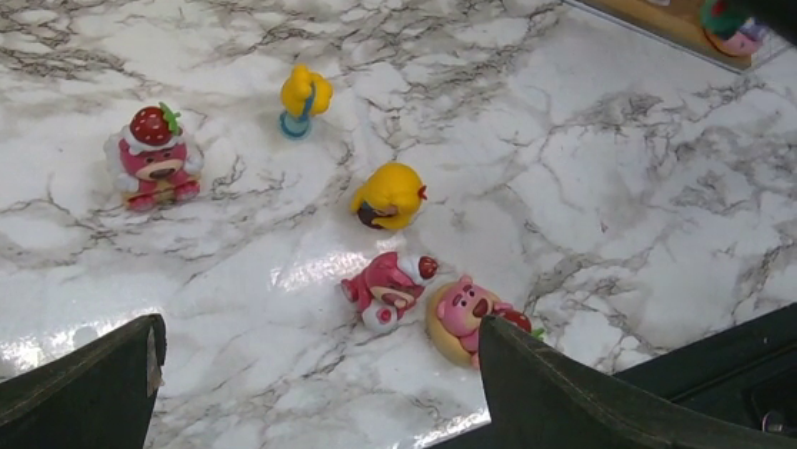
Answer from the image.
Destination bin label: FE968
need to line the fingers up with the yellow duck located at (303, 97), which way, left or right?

left

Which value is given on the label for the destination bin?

The value is FE968.

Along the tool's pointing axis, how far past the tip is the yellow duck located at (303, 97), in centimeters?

about 21.6 cm

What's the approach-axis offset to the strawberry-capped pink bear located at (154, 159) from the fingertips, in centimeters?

about 15.9 cm

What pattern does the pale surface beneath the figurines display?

The surface displays a marble-like pattern of irregular grey veins.

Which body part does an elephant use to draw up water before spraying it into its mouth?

An elephant uses its trunk to draw up water.

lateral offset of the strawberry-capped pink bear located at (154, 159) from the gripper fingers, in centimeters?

left by 9.8 cm

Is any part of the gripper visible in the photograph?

Yes, dark parts of the gripper are visible along the lower edge of the photograph.

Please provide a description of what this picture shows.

The picture shows several small pink and yellow figurines scattered on a veined, pale surface, with dark gripper fingers in the foreground.

